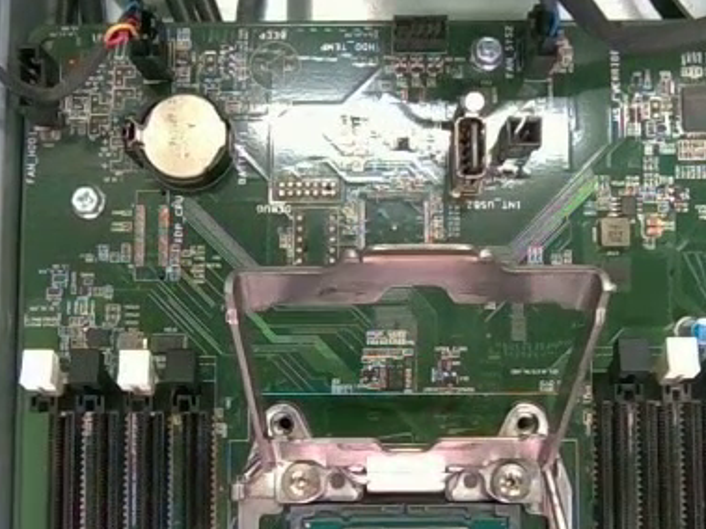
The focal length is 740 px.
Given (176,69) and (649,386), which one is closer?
(649,386)

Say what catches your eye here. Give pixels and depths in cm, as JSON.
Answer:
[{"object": "coin battery", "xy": [185, 136], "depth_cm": 17.3}, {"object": "cpu cover", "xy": [412, 272], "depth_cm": 17.3}]

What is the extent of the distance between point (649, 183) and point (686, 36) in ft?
0.110

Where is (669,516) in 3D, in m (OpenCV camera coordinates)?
(0.071, 0.057, 0.160)

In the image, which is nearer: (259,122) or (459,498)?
(459,498)

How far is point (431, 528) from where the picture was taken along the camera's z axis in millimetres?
158

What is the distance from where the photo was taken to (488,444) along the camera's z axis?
164 mm

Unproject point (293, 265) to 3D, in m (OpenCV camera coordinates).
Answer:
(-0.014, 0.000, 0.172)

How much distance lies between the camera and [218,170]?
17.5 centimetres

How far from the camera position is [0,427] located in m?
0.165

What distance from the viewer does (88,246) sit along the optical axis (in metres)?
0.175

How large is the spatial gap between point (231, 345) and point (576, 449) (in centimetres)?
8.3

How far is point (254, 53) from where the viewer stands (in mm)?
182

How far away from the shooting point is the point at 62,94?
0.540 feet

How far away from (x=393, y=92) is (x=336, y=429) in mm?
81

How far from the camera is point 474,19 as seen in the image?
7.17 inches

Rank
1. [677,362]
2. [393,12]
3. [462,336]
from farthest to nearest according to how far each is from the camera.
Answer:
[393,12] → [462,336] → [677,362]

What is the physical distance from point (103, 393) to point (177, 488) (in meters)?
0.027
